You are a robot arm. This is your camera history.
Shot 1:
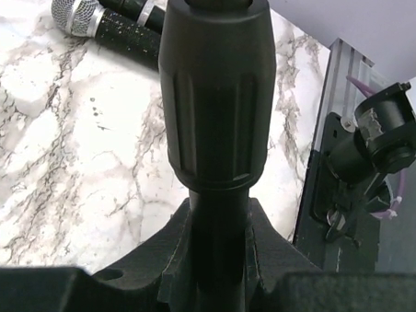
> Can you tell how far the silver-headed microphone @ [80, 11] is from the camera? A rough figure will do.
395 millimetres
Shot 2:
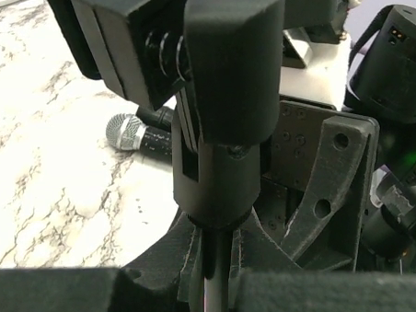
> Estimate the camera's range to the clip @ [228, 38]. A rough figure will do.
55 millimetres
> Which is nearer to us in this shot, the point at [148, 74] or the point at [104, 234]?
the point at [148, 74]
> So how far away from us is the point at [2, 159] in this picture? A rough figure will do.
454 millimetres
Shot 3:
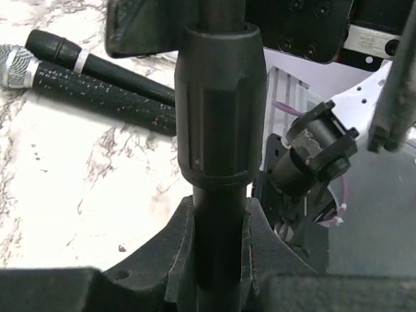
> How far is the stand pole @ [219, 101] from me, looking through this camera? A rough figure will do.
88 millimetres
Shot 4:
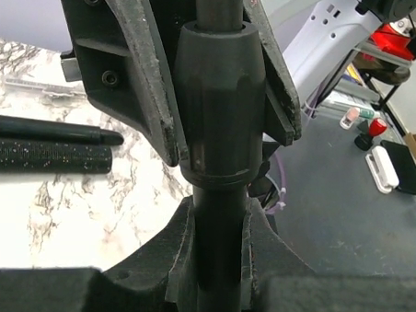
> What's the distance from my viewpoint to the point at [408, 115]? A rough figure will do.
2659 millimetres
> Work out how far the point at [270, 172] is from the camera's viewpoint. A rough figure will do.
655 millimetres
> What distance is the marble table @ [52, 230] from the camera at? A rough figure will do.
452 millimetres
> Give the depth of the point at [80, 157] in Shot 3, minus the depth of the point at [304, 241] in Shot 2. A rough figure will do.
271 millimetres
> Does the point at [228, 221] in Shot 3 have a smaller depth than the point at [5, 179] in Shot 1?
yes
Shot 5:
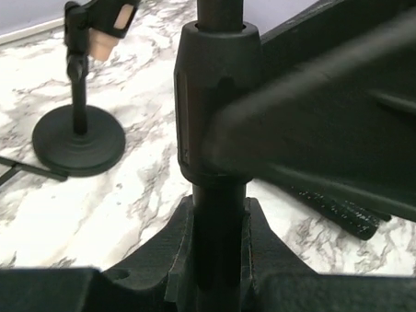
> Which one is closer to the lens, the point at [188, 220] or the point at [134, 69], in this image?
the point at [188, 220]
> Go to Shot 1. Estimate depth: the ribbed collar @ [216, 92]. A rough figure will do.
76 millimetres
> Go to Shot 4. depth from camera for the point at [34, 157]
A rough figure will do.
480 millimetres
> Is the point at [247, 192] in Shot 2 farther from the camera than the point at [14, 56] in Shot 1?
no
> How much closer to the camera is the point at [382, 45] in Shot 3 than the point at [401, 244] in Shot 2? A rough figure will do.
321 millimetres
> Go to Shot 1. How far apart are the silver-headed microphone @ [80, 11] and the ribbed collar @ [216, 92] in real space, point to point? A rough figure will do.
374 millimetres
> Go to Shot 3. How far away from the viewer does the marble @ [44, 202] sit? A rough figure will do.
387 millimetres
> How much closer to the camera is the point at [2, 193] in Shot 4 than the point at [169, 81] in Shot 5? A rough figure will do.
140 millimetres
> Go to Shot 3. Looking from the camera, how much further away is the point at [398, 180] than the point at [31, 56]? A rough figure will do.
257 millimetres
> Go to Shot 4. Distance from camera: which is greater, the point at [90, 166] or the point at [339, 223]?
the point at [339, 223]
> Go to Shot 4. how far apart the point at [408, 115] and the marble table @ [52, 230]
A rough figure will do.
2836 millimetres
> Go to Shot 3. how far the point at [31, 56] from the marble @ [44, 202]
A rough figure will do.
179 millimetres
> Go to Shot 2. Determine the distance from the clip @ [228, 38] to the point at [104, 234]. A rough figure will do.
393 millimetres
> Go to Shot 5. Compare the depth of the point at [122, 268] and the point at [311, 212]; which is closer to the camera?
the point at [122, 268]
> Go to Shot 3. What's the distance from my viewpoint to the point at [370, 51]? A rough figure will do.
132 millimetres
